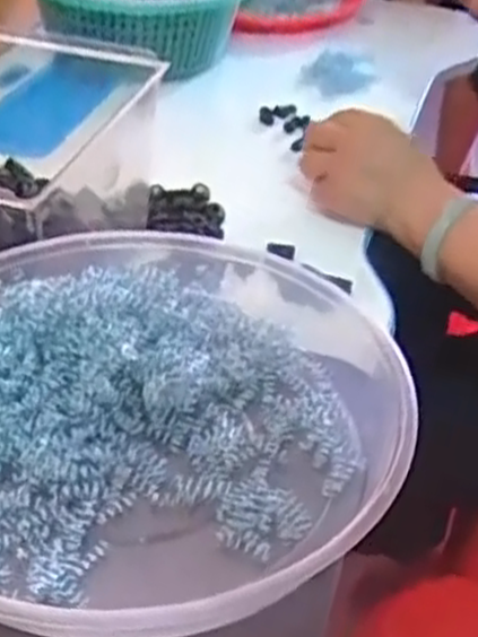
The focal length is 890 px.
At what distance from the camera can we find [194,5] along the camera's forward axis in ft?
2.816

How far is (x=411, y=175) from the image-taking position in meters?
0.699

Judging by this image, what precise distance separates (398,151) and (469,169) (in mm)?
1331

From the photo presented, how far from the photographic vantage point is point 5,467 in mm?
371

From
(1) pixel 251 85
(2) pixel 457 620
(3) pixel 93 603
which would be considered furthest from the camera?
(1) pixel 251 85

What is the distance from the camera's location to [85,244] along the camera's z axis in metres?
0.458

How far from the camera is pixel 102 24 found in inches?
35.31

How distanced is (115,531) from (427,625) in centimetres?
39.7

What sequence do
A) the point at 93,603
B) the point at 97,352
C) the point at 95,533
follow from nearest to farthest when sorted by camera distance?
the point at 93,603 < the point at 95,533 < the point at 97,352

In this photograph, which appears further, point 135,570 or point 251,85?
point 251,85

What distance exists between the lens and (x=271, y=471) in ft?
1.239

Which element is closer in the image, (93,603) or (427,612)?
(93,603)

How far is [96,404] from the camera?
394 millimetres

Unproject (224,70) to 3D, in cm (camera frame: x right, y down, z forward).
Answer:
(-1.6, -25.4, 96.0)

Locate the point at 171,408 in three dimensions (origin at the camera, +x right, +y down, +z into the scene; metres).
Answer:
(-0.031, 0.041, 0.399)

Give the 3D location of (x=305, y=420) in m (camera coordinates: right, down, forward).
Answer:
(0.030, 0.046, 0.398)

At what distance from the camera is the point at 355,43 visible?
1080mm

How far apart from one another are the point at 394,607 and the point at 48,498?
1.332ft

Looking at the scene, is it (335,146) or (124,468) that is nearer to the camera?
(124,468)

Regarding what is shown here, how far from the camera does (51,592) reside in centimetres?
32.2

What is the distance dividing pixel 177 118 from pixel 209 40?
89mm

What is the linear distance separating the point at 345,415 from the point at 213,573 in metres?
0.099

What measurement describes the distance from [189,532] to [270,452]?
0.175 ft
